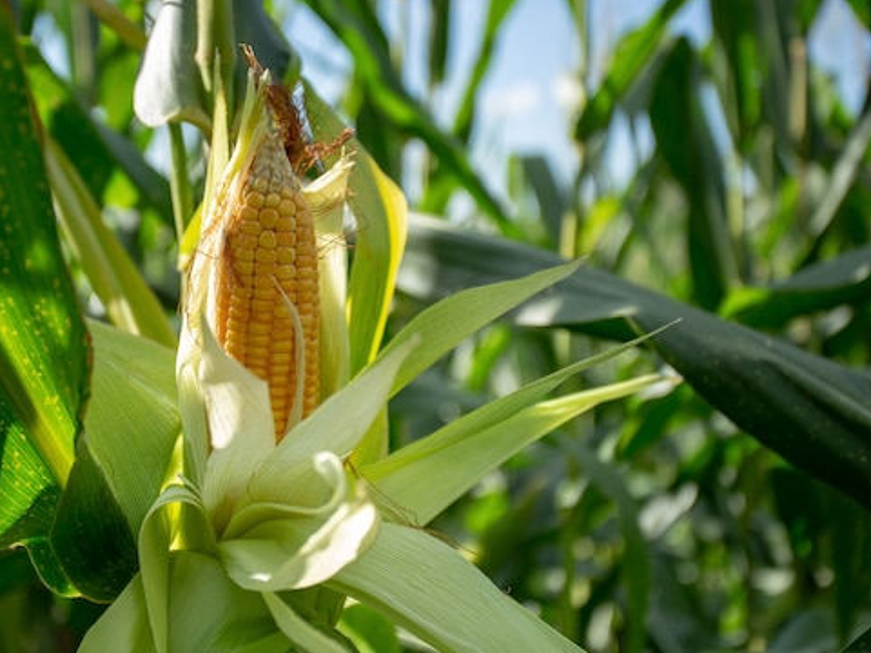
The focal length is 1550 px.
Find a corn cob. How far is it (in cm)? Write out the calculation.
Pixel: (273, 272)
Opposite edges: (269, 87), (280, 436)
Size in pixels = √((280 - 269)² + (436 - 87)²) = 349 px
Physical size ≈ 15.5 cm
Distance from the camera = focal length × physical size / size in pixels = 1550 × 15.5 / 349 = 68.8 cm
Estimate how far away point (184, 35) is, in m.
0.75
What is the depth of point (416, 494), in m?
0.70
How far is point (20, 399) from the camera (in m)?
0.62
